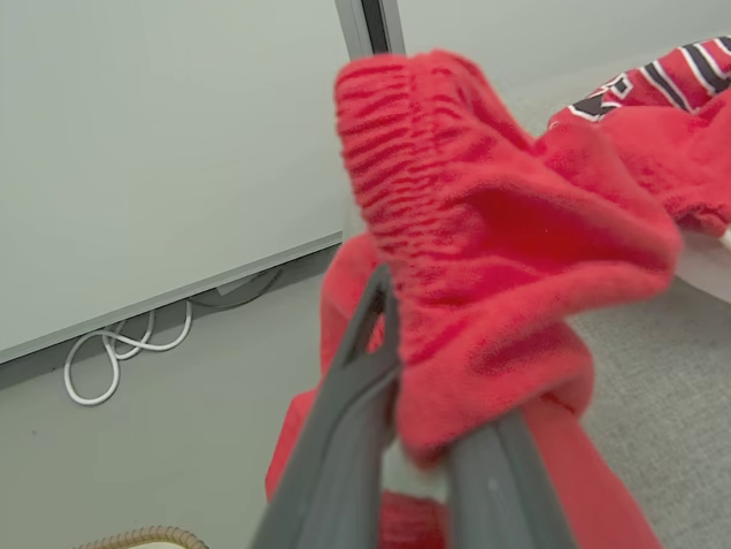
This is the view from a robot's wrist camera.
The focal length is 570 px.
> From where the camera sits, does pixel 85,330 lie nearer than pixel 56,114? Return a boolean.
false
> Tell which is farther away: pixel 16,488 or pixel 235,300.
Pixel 235,300 is further.
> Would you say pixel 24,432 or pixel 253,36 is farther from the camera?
Pixel 24,432 is further away.
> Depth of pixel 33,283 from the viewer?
Pixel 33,283 sits about 79.3 centimetres away.
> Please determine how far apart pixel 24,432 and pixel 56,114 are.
44.7 centimetres
